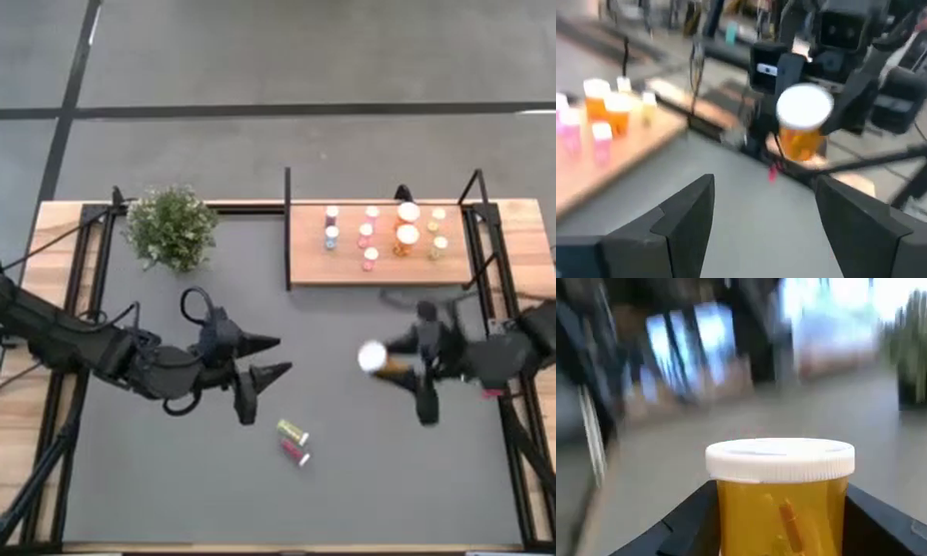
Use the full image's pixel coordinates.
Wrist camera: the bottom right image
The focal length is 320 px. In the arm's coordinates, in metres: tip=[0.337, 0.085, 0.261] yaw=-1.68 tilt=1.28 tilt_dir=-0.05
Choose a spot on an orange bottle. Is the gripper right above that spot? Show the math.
Orange bottle: at (782, 527)
Where the gripper would land: (784, 498)
Error right in the image ≈ 0.000 m
Error up in the image ≈ -0.023 m
Image right, in the arm's axes = (cos(yaw), sin(yaw)) = (cos(-1.68), sin(-1.68)) = (-0.109, -0.994)
Image up, in the arm's axes = (-sin(yaw), cos(yaw)) = (0.994, -0.109)
Move = error right × image right + error up × image up = 0.000 × (-0.109, -0.994) + (-0.023) × (0.994, -0.109) = (-0.023, 0.003) m
Goal = tip + move = (0.337, 0.085) + (-0.023, 0.003) = (0.314, 0.088) m
Distance to move = √((-0.023)² + 0.003²) = 0.023 m
Lined up (within 0.02 m)? 0.023 ≥ 0.02, so no
